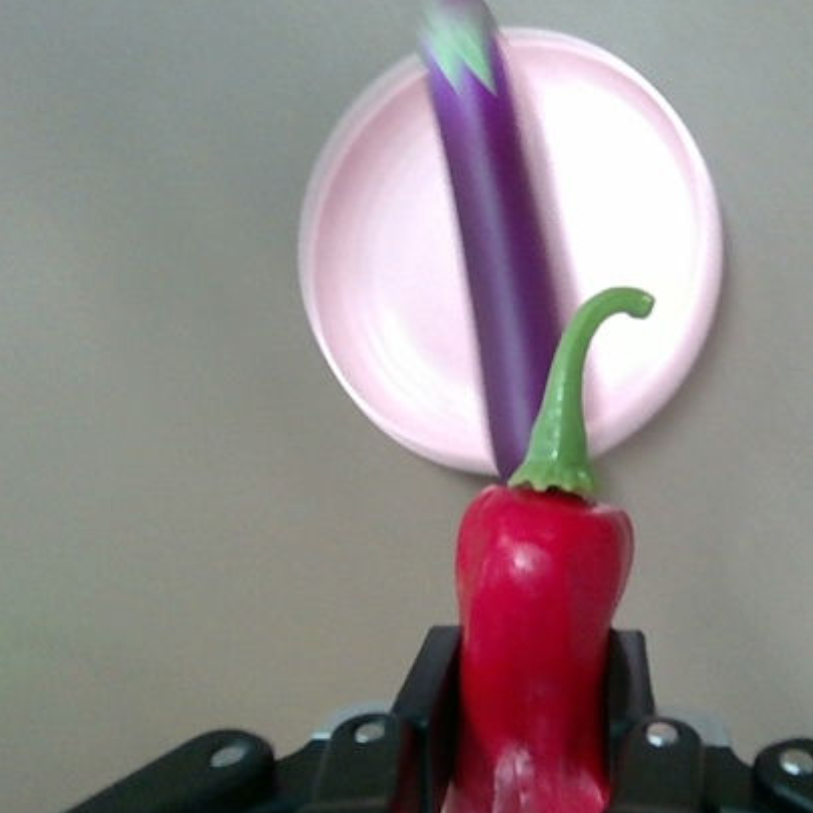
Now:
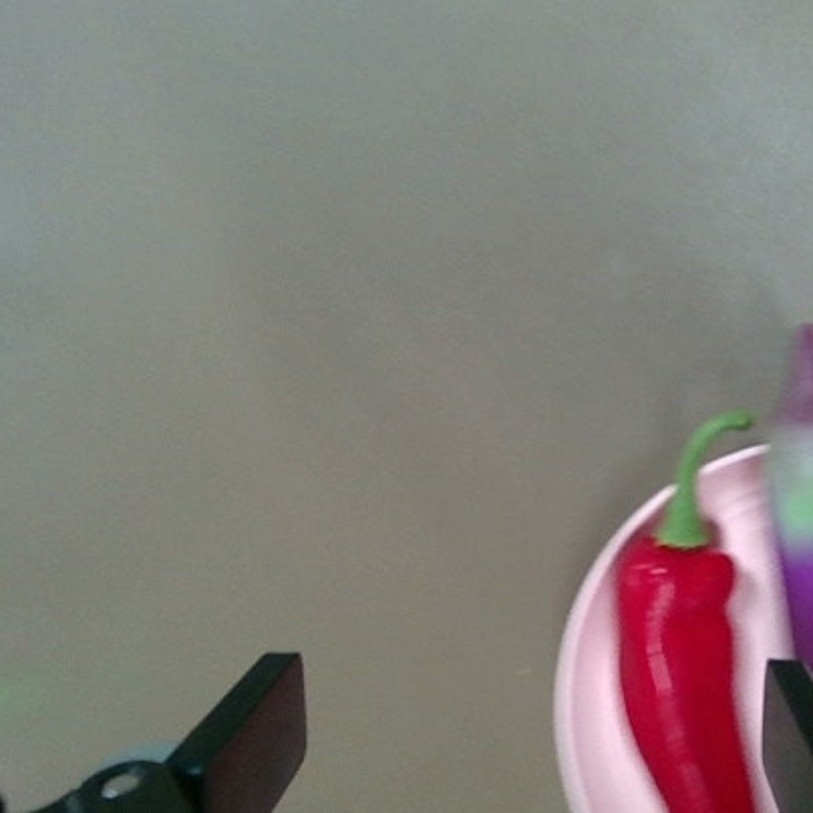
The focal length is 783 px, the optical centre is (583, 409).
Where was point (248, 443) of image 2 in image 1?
[71, 152]
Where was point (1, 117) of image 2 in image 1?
out of view
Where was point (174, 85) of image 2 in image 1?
out of view
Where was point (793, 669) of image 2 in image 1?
on the gripper
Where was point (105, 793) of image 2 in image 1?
on the gripper
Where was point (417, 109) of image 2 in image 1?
out of view
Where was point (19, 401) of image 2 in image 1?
out of view
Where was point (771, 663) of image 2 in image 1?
on the gripper
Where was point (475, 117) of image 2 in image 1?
out of view
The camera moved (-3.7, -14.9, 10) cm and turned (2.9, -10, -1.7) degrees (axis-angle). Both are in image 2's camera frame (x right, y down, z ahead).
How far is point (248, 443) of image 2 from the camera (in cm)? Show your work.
Match in image 1: (71, 152)
Lens distortion: small
With the camera's turn undone = (71, 152) rotated by (-2.9, 10, 1.7) degrees = (260, 204)
Disparity in y = 204 - 443 = -239 px
Pixels from centre = 204 - 409 = -205 px
Depth = (focal length · move down - pixels from centre · move ahead) / disparity = (783 · (-14.9) - (-205) · 10) / (-239) = (-11666.7 - (-2050)) / (-239) = -9616.7 / (-239) = 40.2 cm
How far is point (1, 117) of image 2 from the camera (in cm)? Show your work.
Match in image 1: out of view, so can't triangulate
Depth by eye ≈ 50.5 cm
